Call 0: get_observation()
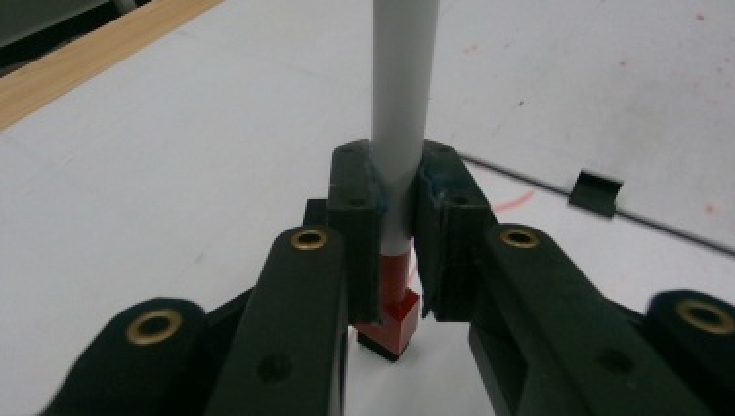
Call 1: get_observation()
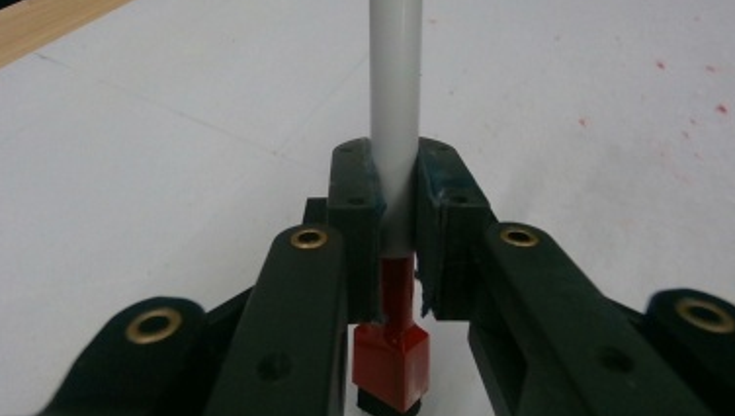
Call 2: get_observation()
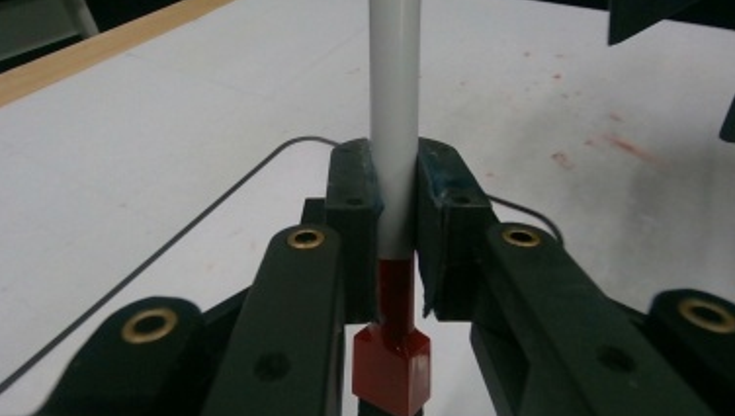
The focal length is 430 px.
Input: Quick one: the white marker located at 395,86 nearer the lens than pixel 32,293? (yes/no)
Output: yes
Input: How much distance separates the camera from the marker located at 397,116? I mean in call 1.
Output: 89 millimeters
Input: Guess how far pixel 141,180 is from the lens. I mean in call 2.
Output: 236 millimeters
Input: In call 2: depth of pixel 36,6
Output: 1354 millimeters
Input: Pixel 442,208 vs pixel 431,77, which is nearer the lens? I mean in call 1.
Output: pixel 442,208
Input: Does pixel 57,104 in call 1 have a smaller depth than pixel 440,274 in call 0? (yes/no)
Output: no
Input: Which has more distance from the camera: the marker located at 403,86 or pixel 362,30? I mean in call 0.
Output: pixel 362,30
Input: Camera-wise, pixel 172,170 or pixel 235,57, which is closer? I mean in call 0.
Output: pixel 172,170
